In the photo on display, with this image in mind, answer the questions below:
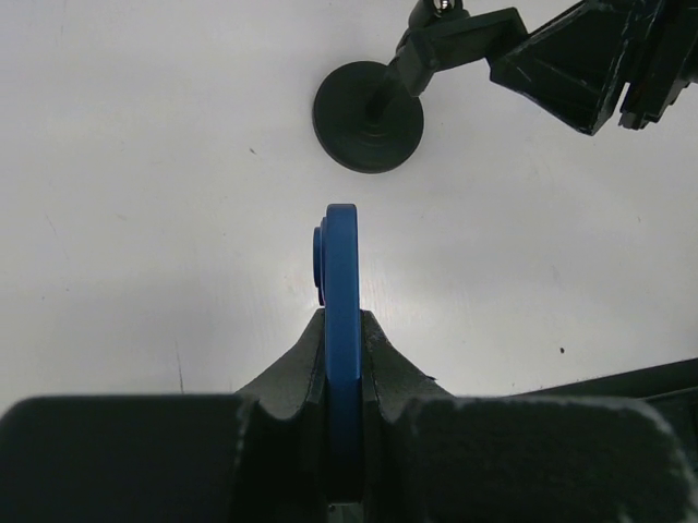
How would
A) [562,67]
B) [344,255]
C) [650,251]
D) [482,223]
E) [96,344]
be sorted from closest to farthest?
[344,255] < [562,67] < [96,344] < [482,223] < [650,251]

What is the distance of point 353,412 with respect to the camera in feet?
0.300

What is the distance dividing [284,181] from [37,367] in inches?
10.38

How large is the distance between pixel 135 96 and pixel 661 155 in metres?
0.577

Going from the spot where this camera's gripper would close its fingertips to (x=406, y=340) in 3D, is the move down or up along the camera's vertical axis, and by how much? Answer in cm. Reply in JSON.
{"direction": "down", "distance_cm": 5.4}

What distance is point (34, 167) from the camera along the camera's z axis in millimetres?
364

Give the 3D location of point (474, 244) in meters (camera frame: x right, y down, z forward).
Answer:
(0.128, -0.025, 0.443)

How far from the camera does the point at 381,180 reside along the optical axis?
42.8 centimetres

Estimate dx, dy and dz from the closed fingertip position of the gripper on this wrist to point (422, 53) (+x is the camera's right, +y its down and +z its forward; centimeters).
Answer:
(4.2, -13.9, 9.2)

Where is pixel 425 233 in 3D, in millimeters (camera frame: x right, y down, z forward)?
(75, -35, 433)

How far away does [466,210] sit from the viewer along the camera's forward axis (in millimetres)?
444

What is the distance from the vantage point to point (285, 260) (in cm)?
40.2

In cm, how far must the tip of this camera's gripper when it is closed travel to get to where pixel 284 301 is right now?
25.7

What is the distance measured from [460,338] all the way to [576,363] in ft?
0.456

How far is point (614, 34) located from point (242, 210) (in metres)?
0.305

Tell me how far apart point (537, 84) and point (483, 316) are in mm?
247

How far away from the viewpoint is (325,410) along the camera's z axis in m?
0.086

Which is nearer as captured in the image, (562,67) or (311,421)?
(311,421)

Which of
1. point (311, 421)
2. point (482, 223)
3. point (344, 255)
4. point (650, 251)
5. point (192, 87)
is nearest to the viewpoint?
point (311, 421)

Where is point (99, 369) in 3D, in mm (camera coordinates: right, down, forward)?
(-216, 87, 363)

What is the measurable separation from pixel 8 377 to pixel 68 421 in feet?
1.368

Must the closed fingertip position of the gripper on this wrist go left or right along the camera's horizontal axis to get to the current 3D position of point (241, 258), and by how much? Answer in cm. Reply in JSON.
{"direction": "left", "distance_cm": 10.0}

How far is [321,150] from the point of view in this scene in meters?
0.417

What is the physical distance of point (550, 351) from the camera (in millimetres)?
453

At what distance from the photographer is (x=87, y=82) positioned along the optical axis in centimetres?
37.8

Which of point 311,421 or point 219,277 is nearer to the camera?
point 311,421

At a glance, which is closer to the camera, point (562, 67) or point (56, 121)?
point (562, 67)
